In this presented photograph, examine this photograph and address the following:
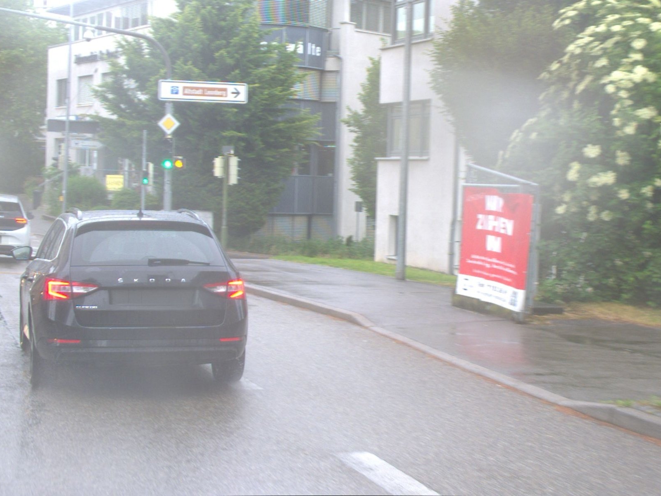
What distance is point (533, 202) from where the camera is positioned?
1807cm

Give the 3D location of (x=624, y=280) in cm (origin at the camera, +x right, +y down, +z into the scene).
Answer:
(425, 46, 2049)

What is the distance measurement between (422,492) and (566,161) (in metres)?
13.4

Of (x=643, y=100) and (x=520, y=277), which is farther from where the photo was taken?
(x=643, y=100)

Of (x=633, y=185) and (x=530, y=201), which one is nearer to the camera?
(x=530, y=201)

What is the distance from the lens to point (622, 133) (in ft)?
70.7

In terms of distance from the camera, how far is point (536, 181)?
21598 millimetres

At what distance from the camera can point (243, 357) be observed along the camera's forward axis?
1075 centimetres

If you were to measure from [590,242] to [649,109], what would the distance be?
2183 millimetres

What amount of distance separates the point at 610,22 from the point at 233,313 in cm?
1437

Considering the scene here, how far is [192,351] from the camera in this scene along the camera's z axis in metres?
10.6

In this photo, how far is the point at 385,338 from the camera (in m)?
16.8

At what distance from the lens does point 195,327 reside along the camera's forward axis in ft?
34.9

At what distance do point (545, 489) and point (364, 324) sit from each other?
35.4ft

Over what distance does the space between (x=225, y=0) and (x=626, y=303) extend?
1457 inches

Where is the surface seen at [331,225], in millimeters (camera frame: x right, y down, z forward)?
(35, -1001, 64037)

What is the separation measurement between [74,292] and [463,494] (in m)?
4.10

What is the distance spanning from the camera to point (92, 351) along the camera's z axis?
10.5m

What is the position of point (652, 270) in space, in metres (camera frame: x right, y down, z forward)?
(4.70, 0.33, 20.63)

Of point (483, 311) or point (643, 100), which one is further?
point (643, 100)

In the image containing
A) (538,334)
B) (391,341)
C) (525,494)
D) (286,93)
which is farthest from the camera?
(286,93)

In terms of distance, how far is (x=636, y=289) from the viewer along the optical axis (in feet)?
66.8

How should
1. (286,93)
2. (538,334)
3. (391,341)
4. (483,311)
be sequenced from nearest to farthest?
(391,341) → (538,334) → (483,311) → (286,93)
